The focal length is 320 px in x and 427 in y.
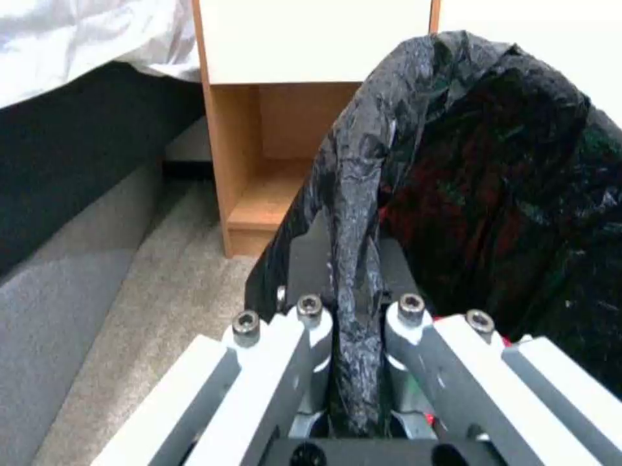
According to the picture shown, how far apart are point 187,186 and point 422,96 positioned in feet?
3.074

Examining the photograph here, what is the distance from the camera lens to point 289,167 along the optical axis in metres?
0.873

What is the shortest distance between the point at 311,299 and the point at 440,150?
0.412 ft

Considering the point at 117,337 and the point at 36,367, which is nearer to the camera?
the point at 36,367

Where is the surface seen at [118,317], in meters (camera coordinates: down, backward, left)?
(0.117, -0.565, 0.345)

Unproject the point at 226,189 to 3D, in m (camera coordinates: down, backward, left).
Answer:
(-0.064, -0.656, 0.173)

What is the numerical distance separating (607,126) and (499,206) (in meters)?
0.062

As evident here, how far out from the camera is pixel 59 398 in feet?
1.408

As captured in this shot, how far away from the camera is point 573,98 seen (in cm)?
16.4

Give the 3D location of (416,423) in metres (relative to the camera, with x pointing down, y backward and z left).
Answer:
(0.042, -0.091, -0.031)

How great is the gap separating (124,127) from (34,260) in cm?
18.8

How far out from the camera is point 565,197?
19.7 centimetres

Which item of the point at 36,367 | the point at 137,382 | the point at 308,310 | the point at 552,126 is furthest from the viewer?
the point at 137,382

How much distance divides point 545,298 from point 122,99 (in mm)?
545

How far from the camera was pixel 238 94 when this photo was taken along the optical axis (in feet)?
2.309

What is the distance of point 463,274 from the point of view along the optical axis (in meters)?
0.228

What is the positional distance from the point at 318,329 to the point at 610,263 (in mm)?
208

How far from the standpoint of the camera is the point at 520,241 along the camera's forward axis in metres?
0.216

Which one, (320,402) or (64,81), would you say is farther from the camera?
(64,81)

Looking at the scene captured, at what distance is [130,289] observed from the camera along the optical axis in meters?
0.622

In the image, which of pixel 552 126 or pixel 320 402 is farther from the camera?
pixel 552 126

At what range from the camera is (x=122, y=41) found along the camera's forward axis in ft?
1.237

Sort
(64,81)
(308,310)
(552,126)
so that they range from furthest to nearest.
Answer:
(64,81) > (552,126) > (308,310)
